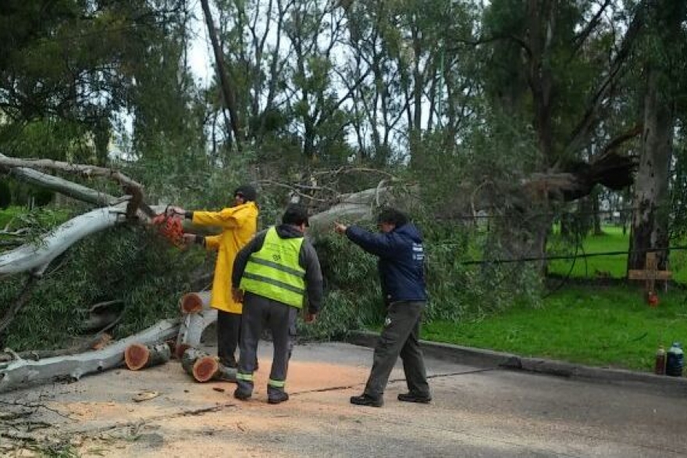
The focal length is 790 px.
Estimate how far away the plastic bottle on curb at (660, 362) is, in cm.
810.2
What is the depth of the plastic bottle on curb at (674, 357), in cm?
799.2
